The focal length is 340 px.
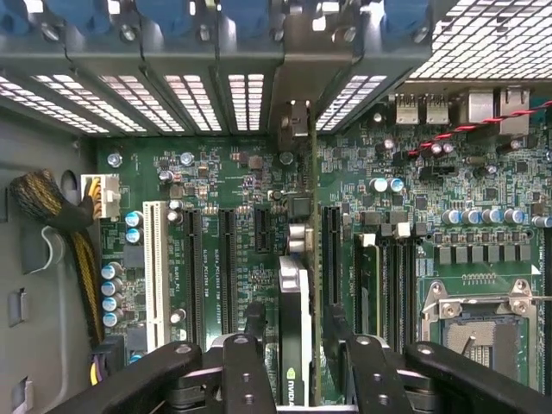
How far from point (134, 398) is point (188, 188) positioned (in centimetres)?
13.8

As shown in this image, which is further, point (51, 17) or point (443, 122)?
point (443, 122)

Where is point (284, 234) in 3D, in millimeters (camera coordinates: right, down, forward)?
(5, 14, 205)

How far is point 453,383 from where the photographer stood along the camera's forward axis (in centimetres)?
8.6

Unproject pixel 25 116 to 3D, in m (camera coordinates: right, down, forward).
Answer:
(-0.108, -0.041, 0.145)

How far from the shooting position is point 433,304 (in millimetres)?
211

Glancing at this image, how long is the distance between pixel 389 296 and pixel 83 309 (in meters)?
0.179

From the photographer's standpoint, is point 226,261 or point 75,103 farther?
point 226,261

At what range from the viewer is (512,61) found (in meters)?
0.153

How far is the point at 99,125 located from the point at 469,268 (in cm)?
23.0

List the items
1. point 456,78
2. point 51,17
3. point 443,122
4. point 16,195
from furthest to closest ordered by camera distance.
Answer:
1. point 443,122
2. point 456,78
3. point 16,195
4. point 51,17

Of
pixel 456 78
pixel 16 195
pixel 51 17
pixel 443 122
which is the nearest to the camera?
pixel 51 17

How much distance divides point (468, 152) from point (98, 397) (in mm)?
226

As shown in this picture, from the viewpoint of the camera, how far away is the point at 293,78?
4.36 inches

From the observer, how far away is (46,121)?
0.153 metres

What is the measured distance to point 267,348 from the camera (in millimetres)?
205

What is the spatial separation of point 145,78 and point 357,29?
0.066 m

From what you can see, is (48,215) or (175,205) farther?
(175,205)

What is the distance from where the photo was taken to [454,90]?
18.2 cm

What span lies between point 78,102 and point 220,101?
2.16 inches

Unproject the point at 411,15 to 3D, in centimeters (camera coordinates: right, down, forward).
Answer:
(3.5, -5.0, 8.7)

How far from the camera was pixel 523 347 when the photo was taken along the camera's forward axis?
21.6cm

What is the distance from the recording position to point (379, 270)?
0.204 meters
